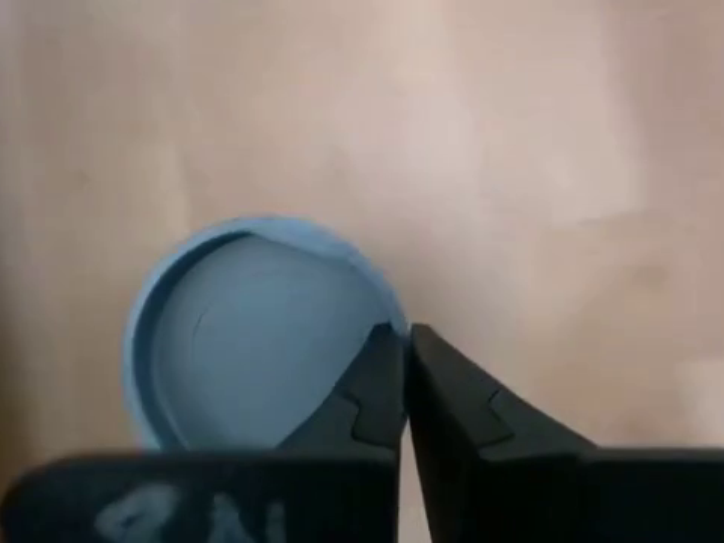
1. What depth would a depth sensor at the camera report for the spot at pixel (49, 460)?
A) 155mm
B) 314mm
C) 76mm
A
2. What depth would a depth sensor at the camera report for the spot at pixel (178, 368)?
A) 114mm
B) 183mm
A
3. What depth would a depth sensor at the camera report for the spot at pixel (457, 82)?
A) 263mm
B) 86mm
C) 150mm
C
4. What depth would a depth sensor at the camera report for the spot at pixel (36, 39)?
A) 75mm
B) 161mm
B
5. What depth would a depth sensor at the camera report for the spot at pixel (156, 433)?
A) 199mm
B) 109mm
B
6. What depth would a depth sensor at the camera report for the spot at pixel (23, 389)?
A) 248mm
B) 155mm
B
